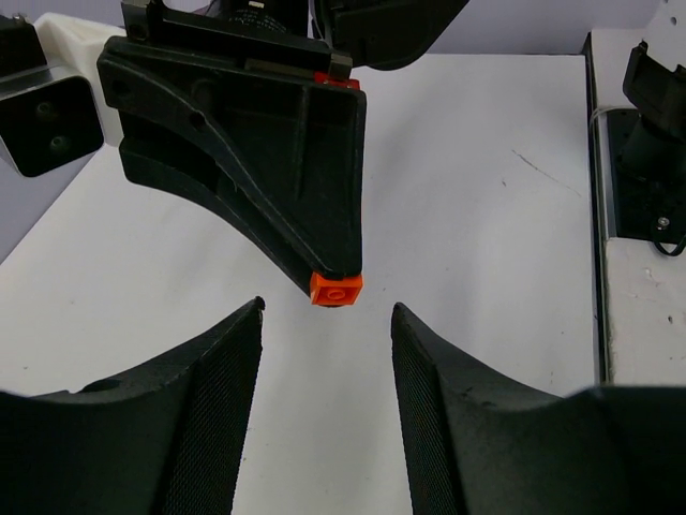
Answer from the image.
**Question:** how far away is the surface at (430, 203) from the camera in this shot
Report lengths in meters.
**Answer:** Roughly 0.487 meters

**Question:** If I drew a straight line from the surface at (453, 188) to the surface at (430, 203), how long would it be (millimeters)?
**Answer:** Roughly 36 millimeters

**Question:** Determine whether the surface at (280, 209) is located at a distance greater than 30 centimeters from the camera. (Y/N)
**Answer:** N

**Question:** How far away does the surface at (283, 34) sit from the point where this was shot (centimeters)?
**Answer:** Roughly 17.3 centimeters

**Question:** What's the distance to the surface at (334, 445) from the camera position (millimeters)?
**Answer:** Roughly 353 millimeters

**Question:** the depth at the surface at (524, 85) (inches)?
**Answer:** Roughly 22.9 inches

